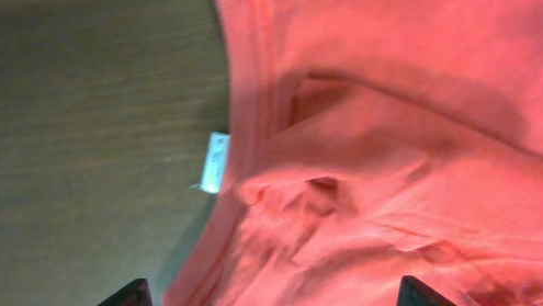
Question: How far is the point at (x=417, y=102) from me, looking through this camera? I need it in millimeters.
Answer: 180 mm

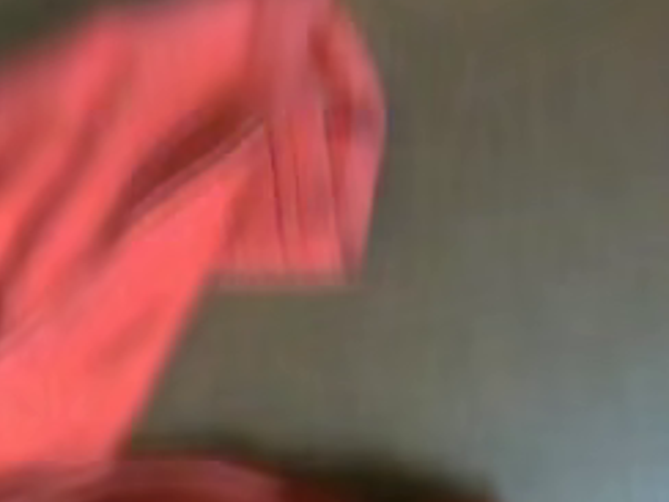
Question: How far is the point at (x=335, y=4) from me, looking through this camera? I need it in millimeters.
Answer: 246 mm

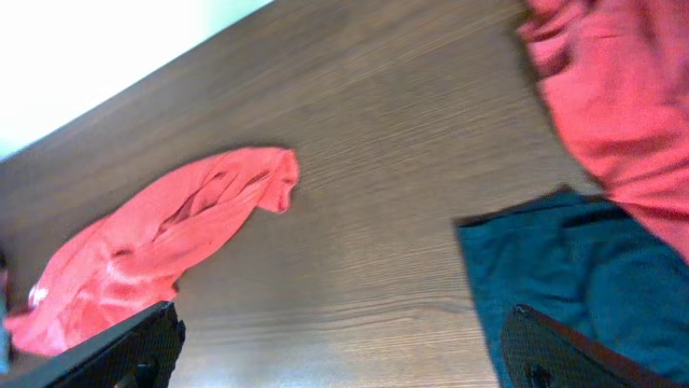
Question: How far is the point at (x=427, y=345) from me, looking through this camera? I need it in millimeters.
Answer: 375 mm

